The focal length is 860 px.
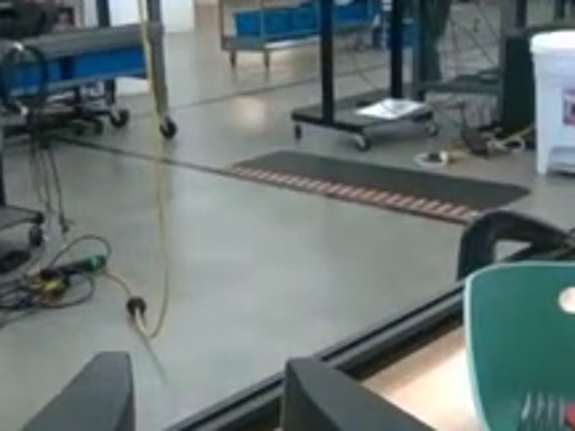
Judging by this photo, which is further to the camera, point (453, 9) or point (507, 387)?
point (453, 9)

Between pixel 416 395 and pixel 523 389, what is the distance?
5.7 centimetres

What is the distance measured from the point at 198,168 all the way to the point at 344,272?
158.3 cm

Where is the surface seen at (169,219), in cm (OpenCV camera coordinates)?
(-51.8, 1.8, 369.5)

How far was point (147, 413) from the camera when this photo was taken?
213.7cm

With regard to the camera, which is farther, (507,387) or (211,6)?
(211,6)

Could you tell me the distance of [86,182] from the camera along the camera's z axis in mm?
4288

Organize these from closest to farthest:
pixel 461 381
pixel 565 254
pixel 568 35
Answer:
pixel 461 381 → pixel 565 254 → pixel 568 35

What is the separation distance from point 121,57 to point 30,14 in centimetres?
136.3

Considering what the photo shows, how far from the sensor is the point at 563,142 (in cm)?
401.9

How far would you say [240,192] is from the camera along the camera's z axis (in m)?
3.997

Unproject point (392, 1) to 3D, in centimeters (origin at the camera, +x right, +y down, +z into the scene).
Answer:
(53.8, -114.9, 484.3)

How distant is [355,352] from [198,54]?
5629 mm

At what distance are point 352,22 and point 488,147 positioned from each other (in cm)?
151.3

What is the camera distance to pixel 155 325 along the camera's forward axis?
2.672 metres

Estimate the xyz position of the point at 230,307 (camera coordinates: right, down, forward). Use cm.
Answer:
(-19.3, 29.9, 280.6)

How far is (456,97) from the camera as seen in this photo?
506.2 cm

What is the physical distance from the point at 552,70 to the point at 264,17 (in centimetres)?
221.6

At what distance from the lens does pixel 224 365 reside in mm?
2409

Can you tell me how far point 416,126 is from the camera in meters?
4.995

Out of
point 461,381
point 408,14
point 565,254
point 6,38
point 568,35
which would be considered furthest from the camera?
point 408,14

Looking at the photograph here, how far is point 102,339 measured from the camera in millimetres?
2565

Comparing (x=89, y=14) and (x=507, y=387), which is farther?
(x=89, y=14)
